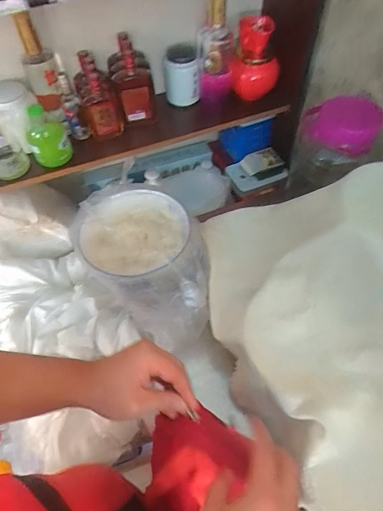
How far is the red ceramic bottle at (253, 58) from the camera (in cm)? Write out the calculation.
Edge pixels: (254, 15), (254, 101)
Actual span ≈ 20.7 cm
Span in pixels = 101 - 15 = 86 px
Focal length ≈ 340 px
Distance from the camera = focal length * actual span / span in pixels = 340 * 20.7 / 86 = 81.8 cm
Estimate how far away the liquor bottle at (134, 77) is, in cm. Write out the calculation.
Edge pixels: (120, 32), (149, 120)
Actual span ≈ 21.3 cm
Span in pixels = sqrt((149 - 120)^2 + (120 - 32)^2) = 93 px
Distance from the camera = focal length * actual span / span in pixels = 340 * 21.3 / 93 = 77.9 cm
